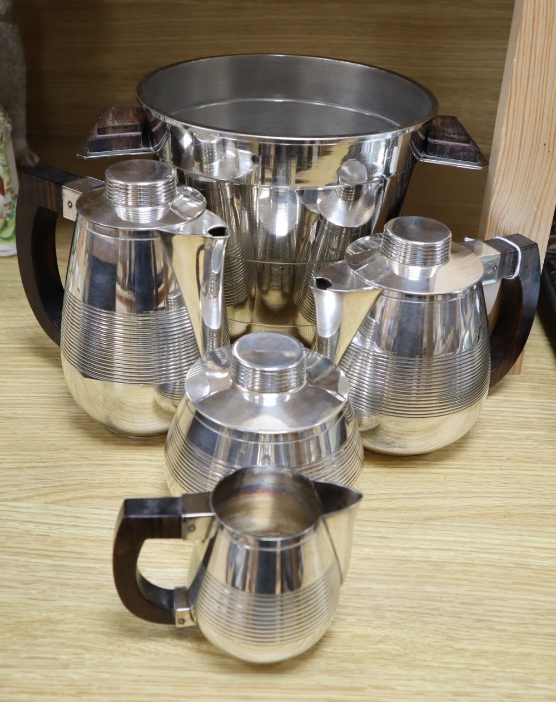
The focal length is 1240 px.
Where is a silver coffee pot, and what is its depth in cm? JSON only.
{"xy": [123, 286], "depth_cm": 76.9}
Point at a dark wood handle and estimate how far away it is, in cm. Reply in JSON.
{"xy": [40, 243], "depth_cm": 87.2}
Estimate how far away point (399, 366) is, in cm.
77.5
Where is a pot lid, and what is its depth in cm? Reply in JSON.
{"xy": [267, 385], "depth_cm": 69.6}
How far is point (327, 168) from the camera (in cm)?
80.3
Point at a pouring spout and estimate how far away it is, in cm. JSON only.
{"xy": [202, 276], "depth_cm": 77.9}
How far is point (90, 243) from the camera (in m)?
0.77
